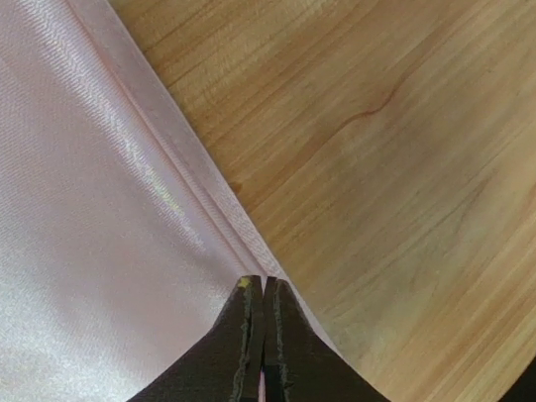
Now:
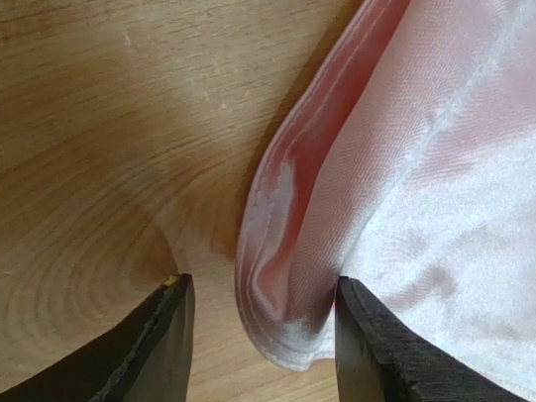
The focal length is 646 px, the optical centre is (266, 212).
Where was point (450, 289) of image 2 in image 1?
out of view
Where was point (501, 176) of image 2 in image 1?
out of view
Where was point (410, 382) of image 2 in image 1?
on the gripper
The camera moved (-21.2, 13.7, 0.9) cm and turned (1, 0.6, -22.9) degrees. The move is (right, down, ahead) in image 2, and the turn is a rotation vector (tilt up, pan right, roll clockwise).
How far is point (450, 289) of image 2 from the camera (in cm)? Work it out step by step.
Same point in image 1: out of view, so can't triangulate
Depth by eye ≈ 19.9 cm
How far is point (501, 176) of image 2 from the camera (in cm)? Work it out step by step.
Same point in image 1: out of view, so can't triangulate
Depth by eye ≈ 18.3 cm
